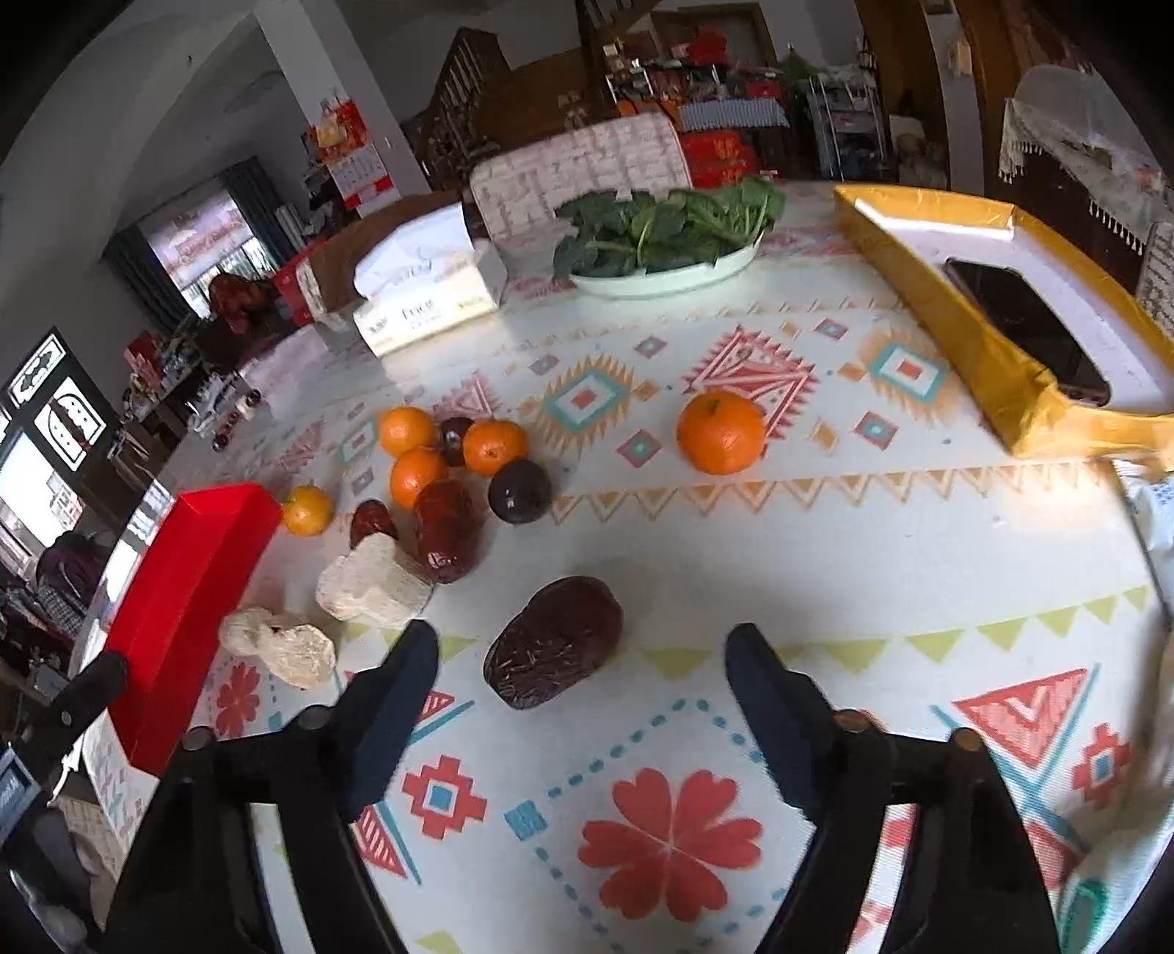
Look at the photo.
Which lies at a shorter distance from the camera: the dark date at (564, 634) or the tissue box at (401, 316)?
the dark date
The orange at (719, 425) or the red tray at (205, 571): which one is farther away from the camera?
I think the red tray.
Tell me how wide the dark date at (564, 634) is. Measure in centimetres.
About 2.9 cm, judging by the image.
